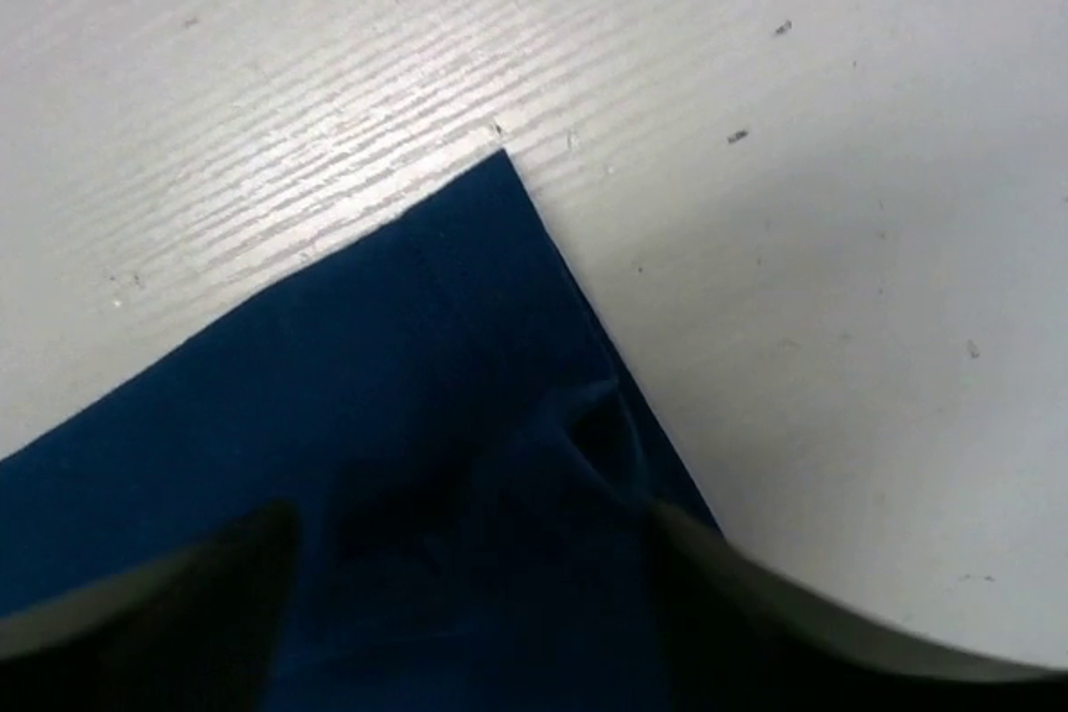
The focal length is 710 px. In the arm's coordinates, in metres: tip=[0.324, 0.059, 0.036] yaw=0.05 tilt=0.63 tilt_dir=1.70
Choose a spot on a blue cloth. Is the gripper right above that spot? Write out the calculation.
Blue cloth: at (424, 386)
Where the gripper would land: (478, 489)
Gap right in the picture ≈ -0.013 m
Gap up in the picture ≈ 0.025 m
Picture right, in the arm's axes = (cos(yaw), sin(yaw)) = (cos(0.05), sin(0.05)) = (0.999, 0.050)
Picture up, in the arm's axes = (-sin(yaw), cos(yaw)) = (-0.050, 0.999)
Move = gap right × picture right + gap up × picture up = -0.013 × (0.999, 0.050) + 0.025 × (-0.050, 0.999) = (-0.014, 0.024) m
New position = tip + move = (0.324, 0.059) + (-0.014, 0.024) = (0.310, 0.083) m
Length of the move = √((-0.014)² + 0.024²) = 0.028 m
Lined up (within 0.02 m)? 0.028 ≥ 0.02, so no
